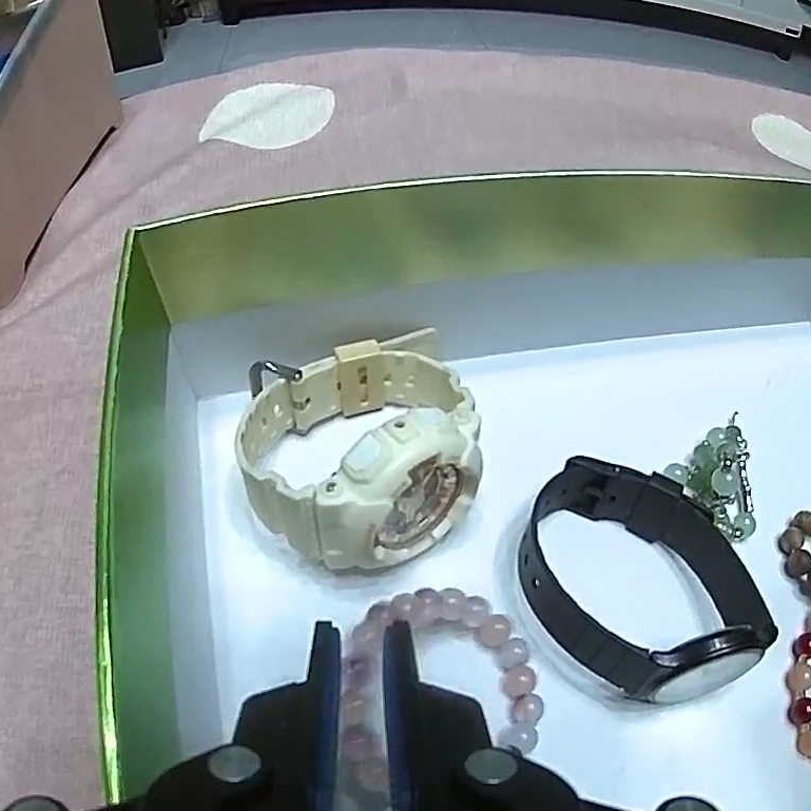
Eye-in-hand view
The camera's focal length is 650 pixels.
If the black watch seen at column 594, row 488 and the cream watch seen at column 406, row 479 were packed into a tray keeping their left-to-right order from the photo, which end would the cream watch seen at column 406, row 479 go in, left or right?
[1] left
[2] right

[1] left

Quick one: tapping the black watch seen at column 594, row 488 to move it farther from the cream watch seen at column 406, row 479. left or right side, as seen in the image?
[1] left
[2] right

[1] left

